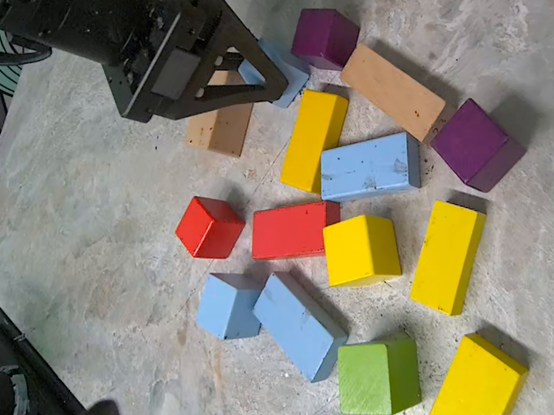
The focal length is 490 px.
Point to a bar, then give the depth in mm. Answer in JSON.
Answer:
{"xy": [369, 168], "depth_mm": 276}

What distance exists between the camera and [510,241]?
0.23 m

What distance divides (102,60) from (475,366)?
0.23 meters

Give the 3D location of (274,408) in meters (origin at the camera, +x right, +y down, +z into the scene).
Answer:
(0.001, 0.112, 0.318)

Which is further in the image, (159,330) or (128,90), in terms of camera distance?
(159,330)

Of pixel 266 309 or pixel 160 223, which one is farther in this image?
pixel 160 223

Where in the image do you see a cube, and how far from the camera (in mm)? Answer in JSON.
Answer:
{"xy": [224, 306], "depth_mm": 317}

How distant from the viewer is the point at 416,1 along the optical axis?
11.18 inches

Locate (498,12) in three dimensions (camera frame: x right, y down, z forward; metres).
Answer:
(0.123, -0.101, 0.248)

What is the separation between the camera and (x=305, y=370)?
0.29 meters

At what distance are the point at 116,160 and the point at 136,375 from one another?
0.577ft

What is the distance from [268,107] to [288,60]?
0.04m

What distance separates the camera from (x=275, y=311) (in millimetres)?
309

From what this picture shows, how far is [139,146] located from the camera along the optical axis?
453 millimetres

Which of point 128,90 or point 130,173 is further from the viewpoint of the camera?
point 130,173

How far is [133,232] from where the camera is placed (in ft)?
1.44

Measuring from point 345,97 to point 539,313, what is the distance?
6.50 inches

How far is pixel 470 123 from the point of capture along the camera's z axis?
22.3cm

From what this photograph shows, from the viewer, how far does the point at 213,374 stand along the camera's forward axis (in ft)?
1.17
